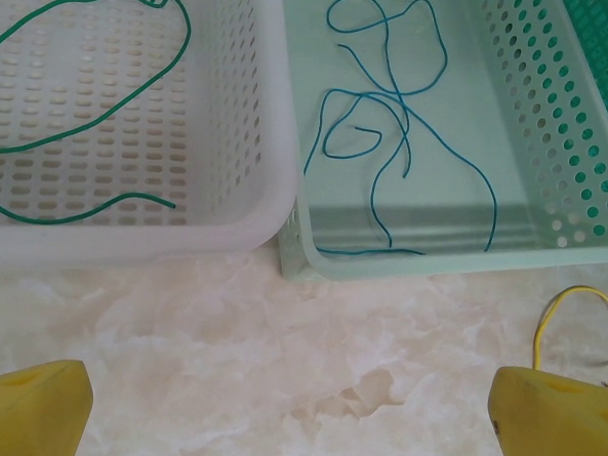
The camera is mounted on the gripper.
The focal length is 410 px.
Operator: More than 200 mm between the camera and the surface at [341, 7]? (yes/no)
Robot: Yes
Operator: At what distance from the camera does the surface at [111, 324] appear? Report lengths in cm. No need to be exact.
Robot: 24 cm from the camera.
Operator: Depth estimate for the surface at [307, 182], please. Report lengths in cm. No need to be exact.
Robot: Roughly 31 cm from the viewpoint.
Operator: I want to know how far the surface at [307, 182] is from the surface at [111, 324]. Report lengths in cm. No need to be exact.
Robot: Looks like 17 cm.
